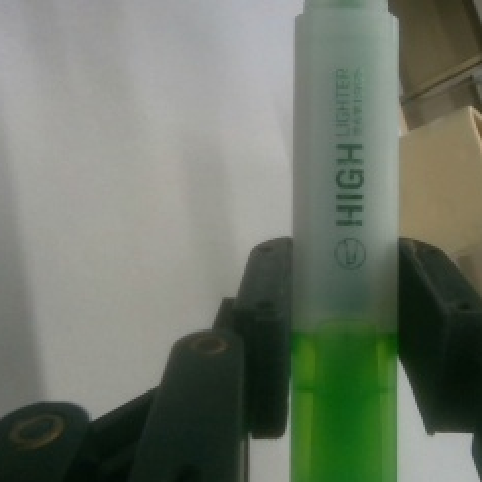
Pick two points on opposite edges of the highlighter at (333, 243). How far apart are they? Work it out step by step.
Actual size ≈ 2.0 cm
Endpoints: (294, 243), (396, 244)
Apparent size = sqrt((396 - 294)^2 + (244 - 243)^2) = 102 px
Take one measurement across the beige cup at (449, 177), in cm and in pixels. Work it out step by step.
Actual size ≈ 8.1 cm
Endpoints: (432, 122), (471, 248)
Apparent size = sqrt((471 - 432)^2 + (248 - 122)^2) = 132 px
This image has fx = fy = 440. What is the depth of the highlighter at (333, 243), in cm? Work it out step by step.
Distance from the camera = focal length * actual size / apparent size = 440 * 2.0 / 102 = 8.6 cm
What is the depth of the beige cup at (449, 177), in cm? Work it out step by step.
Distance from the camera = focal length * actual size / apparent size = 440 * 8.1 / 132 = 27.0 cm
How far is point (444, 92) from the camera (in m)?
1.544
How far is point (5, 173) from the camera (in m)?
0.149
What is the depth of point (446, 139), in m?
0.265
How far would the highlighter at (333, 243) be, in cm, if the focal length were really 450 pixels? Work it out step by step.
Distance from the camera = focal length * actual size / apparent size = 450 * 2.0 / 102 = 8.8 cm
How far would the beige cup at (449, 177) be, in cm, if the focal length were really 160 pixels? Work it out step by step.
Distance from the camera = focal length * actual size / apparent size = 160 * 8.1 / 132 = 9.8 cm
